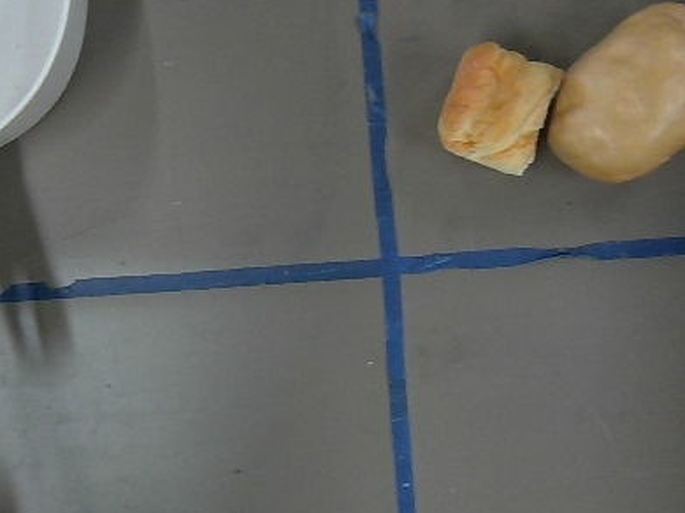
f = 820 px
I'd like the distance from the camera to the spot at pixel [255, 30].
[A] 0.275 m [B] 0.172 m [C] 0.440 m [D] 0.705 m
-> C
What's the spatial distance between the spot at pixel [411, 427] and the spot at pixel [619, 260]?
[A] 0.142 m [B] 0.254 m
-> A
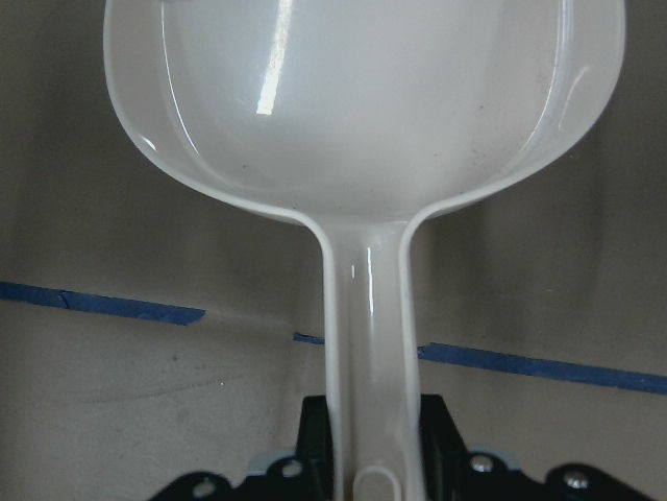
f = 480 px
I'd like the distance from the camera to the spot at pixel [619, 422].
[A] 0.264 m [B] 0.122 m
-> A
What's the spatial distance between the spot at pixel [619, 422] and the spot at pixel [64, 82]?
[A] 0.365 m [B] 0.217 m
-> A
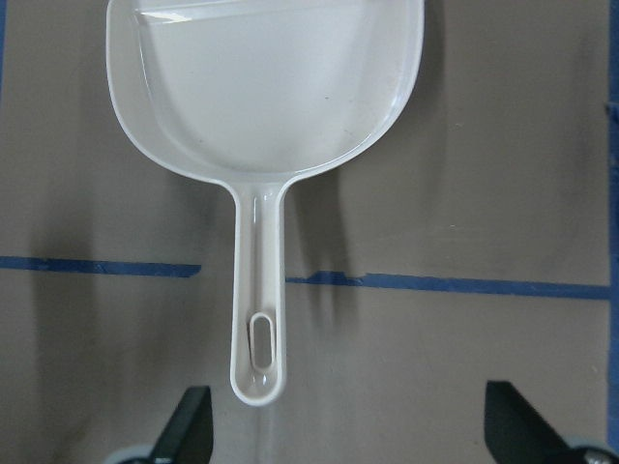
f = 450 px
I'd like the distance from the camera to the spot at pixel [46, 196].
[A] 1.156 m [B] 0.483 m [C] 0.312 m [D] 0.747 m
-> C
What's the spatial distance between the spot at pixel [275, 14] and the spot at pixel [338, 217]?
[A] 0.145 m [B] 0.069 m
-> A
